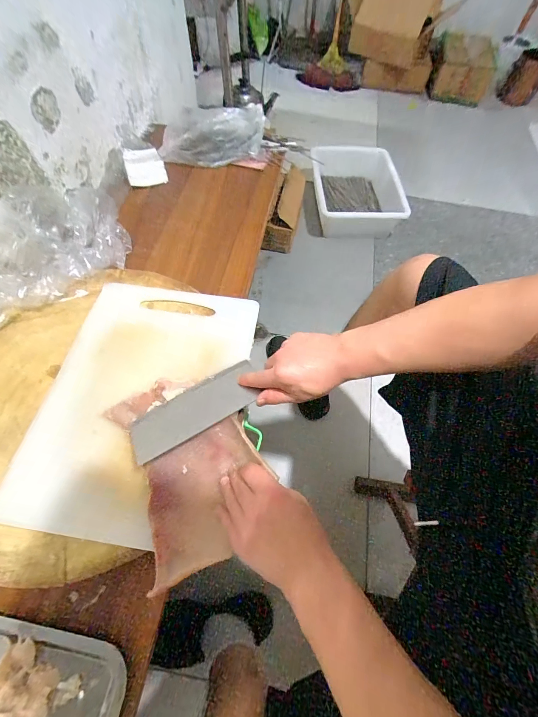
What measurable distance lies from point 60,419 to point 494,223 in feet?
4.895

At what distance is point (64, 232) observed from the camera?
593 mm

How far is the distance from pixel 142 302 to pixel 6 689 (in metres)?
0.495

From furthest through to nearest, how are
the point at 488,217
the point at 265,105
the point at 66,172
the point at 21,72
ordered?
the point at 265,105, the point at 488,217, the point at 66,172, the point at 21,72

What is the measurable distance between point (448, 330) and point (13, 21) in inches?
31.15

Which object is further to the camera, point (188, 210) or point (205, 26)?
point (205, 26)

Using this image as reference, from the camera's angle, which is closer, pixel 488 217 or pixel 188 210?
pixel 188 210

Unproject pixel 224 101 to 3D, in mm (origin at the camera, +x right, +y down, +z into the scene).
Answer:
(-181, -1040, 1180)

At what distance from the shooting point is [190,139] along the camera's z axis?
77.5 centimetres

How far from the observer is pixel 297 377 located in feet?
1.157

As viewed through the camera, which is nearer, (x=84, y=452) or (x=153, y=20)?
(x=84, y=452)

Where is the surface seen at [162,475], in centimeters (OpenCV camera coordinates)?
(-13.3, 14.6, 36.4)

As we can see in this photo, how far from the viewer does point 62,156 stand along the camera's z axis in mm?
599

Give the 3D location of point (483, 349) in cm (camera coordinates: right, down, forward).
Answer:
(21.9, -0.9, 29.8)

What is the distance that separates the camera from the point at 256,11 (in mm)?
1486

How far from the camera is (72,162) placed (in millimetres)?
625

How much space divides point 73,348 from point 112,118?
2.111 feet

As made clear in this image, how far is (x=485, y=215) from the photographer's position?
3.746 ft

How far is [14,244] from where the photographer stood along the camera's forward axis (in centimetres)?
49.7

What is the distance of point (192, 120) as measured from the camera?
0.767m

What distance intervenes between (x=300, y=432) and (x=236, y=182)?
0.727m

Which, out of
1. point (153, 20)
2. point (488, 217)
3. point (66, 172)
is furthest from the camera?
point (488, 217)

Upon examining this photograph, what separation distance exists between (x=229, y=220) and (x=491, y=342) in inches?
32.92
